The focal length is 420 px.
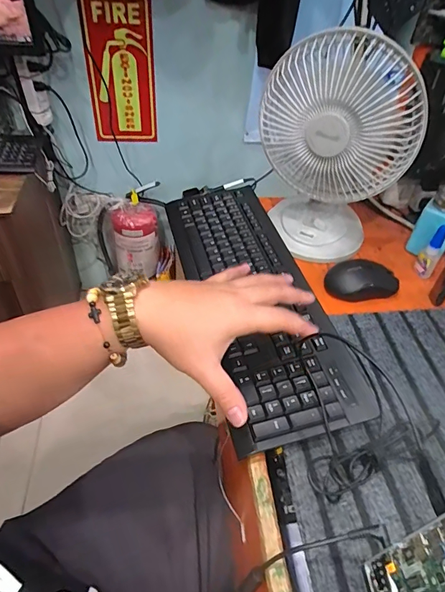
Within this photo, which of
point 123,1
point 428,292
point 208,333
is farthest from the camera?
point 123,1

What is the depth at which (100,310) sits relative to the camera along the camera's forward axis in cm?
37.2

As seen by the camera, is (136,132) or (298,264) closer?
(298,264)

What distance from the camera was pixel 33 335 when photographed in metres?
0.376

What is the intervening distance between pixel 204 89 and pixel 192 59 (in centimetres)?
9.0

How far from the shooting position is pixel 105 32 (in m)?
1.036

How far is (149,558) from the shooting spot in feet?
1.566

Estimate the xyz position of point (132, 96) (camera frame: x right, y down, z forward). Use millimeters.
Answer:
(-252, -560, 1170)

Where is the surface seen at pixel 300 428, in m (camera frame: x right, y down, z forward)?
(0.076, 0.130, 0.407)

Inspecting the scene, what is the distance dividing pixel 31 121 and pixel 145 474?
1072 mm

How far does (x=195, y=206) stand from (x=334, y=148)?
256 mm

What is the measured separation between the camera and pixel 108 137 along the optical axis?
1247 millimetres

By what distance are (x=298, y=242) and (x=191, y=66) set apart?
75.2cm

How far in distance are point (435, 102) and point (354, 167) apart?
0.522ft

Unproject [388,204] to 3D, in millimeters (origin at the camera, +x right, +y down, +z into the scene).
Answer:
(285, -157, 716)

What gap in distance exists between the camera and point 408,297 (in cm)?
56.7

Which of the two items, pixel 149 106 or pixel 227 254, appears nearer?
pixel 227 254

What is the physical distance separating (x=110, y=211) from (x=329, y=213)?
86.5 cm

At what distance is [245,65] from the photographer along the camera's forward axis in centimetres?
109.3

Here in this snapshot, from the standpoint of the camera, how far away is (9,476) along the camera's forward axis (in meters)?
1.143

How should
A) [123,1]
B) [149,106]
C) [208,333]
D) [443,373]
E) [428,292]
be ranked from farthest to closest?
1. [149,106]
2. [123,1]
3. [428,292]
4. [443,373]
5. [208,333]

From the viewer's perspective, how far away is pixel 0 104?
118.3 cm

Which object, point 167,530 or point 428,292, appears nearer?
point 167,530
